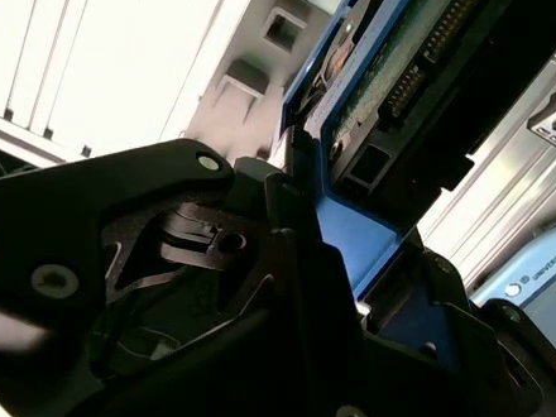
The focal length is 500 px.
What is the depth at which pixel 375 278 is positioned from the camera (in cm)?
13.6

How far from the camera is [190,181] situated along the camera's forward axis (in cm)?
10.2

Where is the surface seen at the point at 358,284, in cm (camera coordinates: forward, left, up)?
(13.7, -2.2, -2.1)

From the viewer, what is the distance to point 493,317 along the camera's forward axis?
0.118 meters

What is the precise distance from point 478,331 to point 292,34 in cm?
36.7

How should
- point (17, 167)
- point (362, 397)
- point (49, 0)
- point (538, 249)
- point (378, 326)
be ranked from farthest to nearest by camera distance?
point (17, 167) → point (538, 249) → point (49, 0) → point (378, 326) → point (362, 397)

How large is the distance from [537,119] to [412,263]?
27.3 centimetres

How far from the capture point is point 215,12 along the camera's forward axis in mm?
444

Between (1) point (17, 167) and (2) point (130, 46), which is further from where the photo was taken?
(1) point (17, 167)

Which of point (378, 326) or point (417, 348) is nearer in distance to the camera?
point (417, 348)

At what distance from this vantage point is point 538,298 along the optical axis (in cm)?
53.8

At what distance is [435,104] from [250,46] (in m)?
0.358

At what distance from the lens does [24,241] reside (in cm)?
7.4

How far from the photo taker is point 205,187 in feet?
0.343

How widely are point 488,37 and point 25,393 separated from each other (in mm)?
110

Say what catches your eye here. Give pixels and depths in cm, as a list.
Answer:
- disk (445, 23): 11.2 cm

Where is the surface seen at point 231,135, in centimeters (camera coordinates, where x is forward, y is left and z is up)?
(49.1, 4.4, 7.1)

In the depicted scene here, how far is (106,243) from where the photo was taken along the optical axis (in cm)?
8.9
